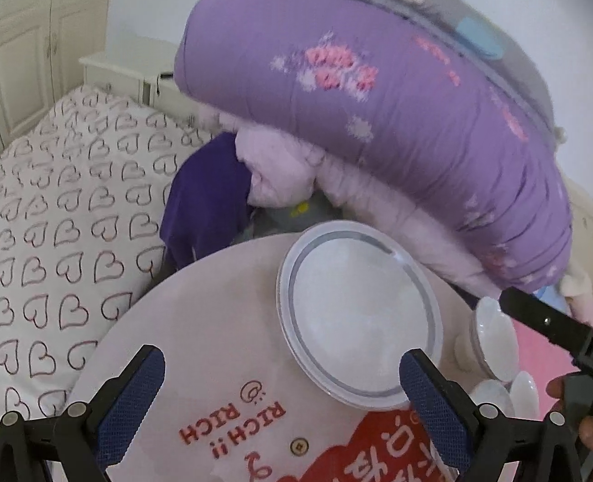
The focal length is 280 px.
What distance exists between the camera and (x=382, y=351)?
0.909 ft

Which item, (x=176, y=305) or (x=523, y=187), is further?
(x=523, y=187)

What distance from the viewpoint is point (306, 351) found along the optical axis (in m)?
0.246

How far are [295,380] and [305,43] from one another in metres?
0.431

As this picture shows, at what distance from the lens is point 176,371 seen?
0.646 feet

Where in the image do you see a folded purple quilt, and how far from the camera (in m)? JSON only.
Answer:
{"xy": [372, 100], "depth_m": 0.371}

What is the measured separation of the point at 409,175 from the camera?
1.356ft

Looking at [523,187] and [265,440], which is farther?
[523,187]

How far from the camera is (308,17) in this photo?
36.3 centimetres

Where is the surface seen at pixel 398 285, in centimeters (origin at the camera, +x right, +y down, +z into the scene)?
(12.3, 5.2, 33.7)

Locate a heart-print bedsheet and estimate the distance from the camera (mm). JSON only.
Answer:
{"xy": [29, 242], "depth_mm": 520}

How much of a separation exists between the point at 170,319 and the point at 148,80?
0.980 meters

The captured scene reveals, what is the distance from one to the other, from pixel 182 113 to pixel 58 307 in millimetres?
779

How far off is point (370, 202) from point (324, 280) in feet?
1.019

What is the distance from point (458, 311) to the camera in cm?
35.9

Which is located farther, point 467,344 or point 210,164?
point 210,164

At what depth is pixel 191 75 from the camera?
0.400 metres

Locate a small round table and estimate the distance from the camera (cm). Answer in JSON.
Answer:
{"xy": [198, 315], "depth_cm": 23.1}

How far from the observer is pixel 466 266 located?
0.573 metres

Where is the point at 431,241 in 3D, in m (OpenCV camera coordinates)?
(0.283, -0.003, 0.573)
